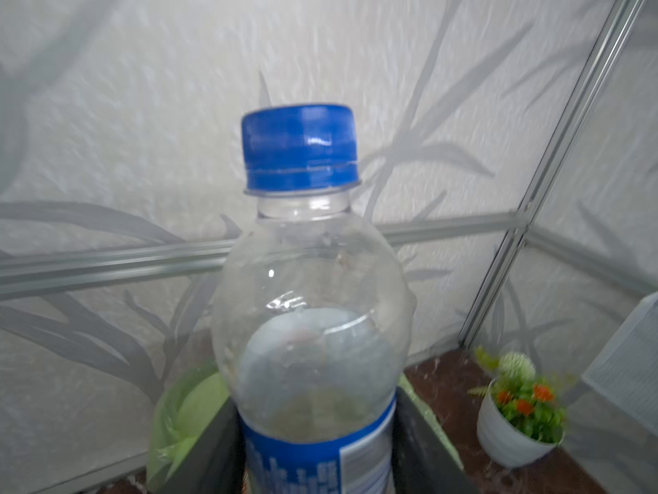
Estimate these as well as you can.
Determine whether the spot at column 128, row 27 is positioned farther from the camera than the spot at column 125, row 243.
no
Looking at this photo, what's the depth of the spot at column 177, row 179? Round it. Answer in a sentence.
Its depth is about 33 centimeters.
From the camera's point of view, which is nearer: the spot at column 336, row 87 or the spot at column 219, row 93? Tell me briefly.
Going with the spot at column 219, row 93.
